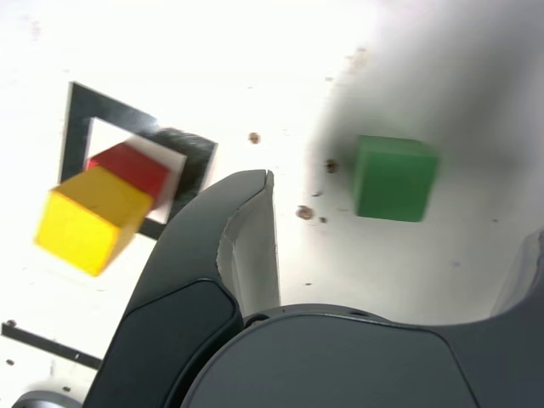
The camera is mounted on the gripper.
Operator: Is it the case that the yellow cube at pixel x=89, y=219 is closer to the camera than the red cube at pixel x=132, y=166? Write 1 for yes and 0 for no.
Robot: 1
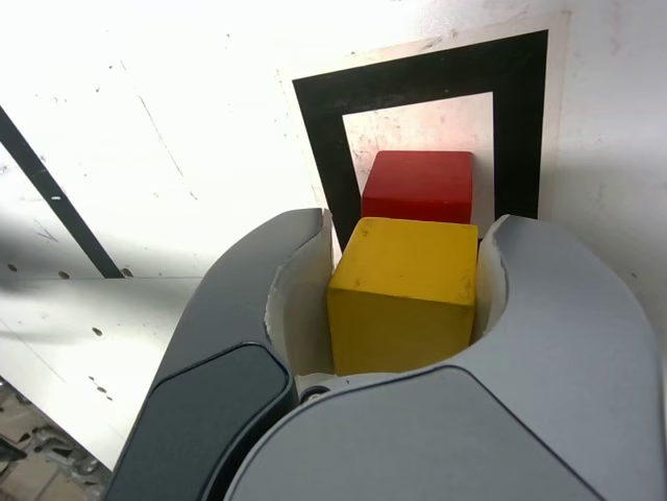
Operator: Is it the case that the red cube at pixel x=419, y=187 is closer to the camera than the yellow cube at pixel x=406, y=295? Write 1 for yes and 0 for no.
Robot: 0
